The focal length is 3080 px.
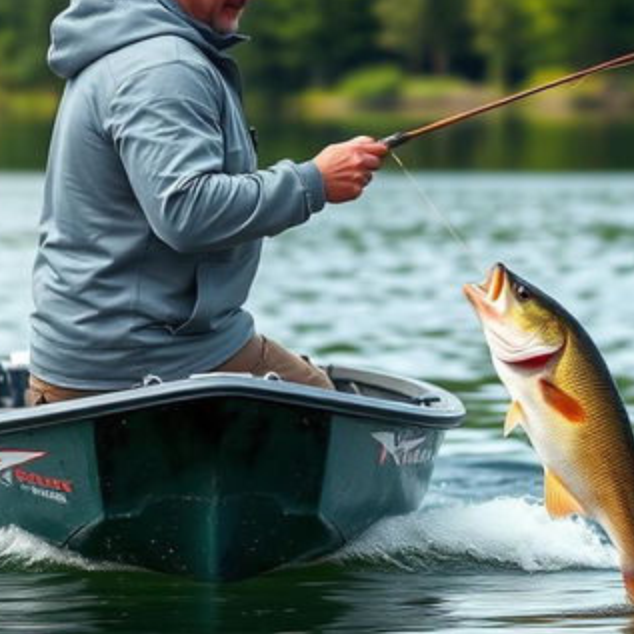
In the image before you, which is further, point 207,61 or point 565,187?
point 565,187

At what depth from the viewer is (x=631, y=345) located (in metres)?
21.4

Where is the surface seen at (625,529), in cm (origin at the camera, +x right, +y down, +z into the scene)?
(96, 66, 957)

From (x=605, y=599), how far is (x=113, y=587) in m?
1.77

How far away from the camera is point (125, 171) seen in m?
10.3

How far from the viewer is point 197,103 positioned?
33.2 feet

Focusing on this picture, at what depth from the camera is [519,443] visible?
51.7ft

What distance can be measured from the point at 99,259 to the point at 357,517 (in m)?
1.51

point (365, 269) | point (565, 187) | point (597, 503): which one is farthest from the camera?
point (565, 187)

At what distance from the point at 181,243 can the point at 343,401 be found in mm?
919

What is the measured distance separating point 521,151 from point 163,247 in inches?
2218

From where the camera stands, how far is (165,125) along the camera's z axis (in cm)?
1005

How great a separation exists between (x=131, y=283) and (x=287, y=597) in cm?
133

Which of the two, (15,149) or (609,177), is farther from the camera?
(15,149)

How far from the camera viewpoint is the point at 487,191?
47.6m

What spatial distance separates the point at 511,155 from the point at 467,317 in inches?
1567

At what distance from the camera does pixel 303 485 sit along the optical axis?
10780mm

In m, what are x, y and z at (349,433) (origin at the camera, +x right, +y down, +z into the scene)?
(0.11, 0.41, 10.81)

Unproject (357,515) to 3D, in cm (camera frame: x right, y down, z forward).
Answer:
(15, 72, 1122)

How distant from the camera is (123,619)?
10.6m

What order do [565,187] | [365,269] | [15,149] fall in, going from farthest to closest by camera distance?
[15,149]
[565,187]
[365,269]

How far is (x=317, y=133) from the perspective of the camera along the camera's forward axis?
255ft
